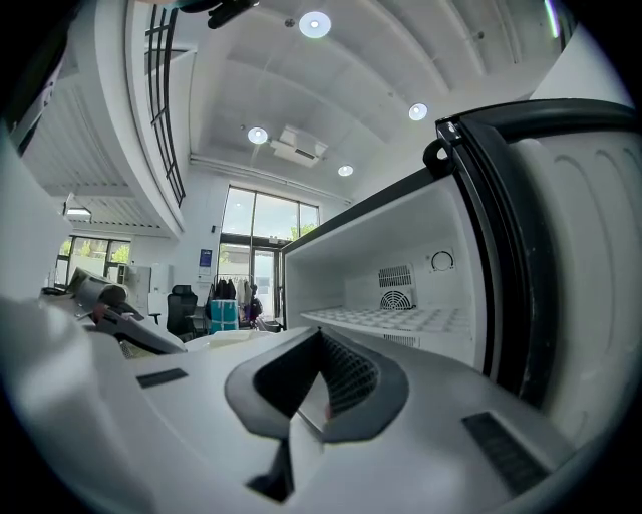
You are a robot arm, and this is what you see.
Query: Which is the more faraway one, the spot at (x=340, y=190) or the spot at (x=386, y=117)?
Result: the spot at (x=340, y=190)
Query: does the camera sit more than 620 centimetres from the spot at (x=346, y=117)
(yes/no)
Result: no
Query: Measure how far the spot at (x=224, y=137) and the spot at (x=340, y=190) are from each other.
Result: 437 centimetres
